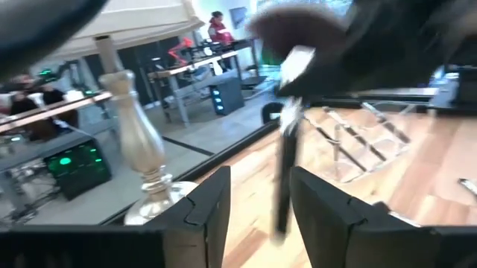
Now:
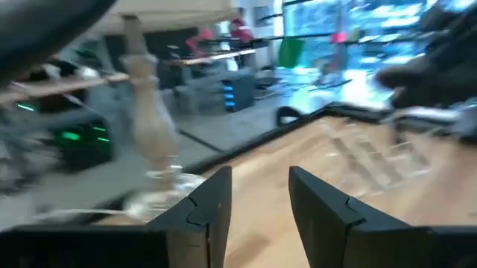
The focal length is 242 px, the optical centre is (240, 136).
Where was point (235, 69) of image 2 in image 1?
[220, 73]
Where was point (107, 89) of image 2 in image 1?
[95, 109]
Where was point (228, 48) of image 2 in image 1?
[211, 52]
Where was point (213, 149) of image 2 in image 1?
[207, 154]
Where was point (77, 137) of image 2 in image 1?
[69, 161]
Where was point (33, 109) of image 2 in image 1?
[21, 139]
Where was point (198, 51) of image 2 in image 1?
[181, 60]
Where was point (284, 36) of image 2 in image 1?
hidden
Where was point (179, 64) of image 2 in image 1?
[165, 75]
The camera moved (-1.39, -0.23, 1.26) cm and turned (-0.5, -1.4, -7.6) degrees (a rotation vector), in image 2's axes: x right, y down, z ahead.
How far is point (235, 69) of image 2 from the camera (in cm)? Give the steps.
In image 1: (220, 73)
Lens distortion: small
Corrected for the turn = (220, 73) rotated by (0.5, 1.4, 7.6) degrees = (235, 69)
Shift in x = 235 − 235 = 0 px, too small to triangulate
Depth by eye ≈ 410.8 cm
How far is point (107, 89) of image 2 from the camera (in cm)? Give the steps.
In image 1: (95, 109)
Lens distortion: small
Corrected for the turn = (95, 109) rotated by (0.5, 1.4, 7.6) degrees = (108, 89)
Shift in x = 108 − 107 = 1 px, too small to triangulate
Depth by eye ≈ 289.9 cm
